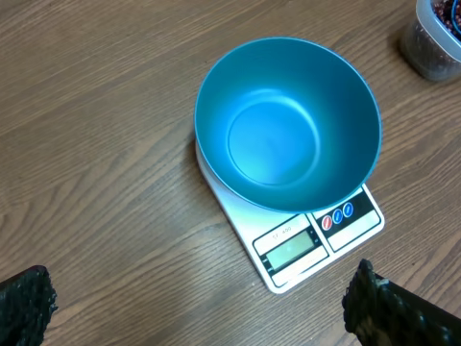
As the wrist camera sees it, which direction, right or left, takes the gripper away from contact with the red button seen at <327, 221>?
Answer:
left
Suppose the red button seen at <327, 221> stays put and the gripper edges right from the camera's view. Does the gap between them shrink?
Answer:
yes
